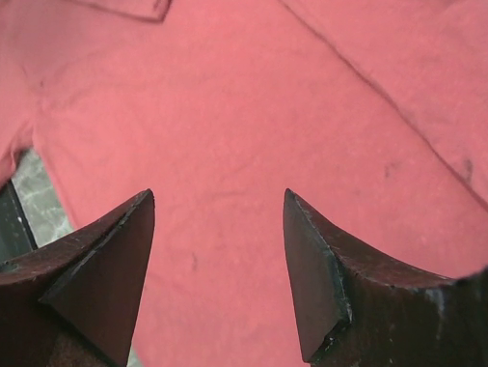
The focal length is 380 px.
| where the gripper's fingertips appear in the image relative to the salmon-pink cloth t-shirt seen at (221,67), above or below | below |
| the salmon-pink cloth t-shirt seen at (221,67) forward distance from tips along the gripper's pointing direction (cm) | 20.4 |
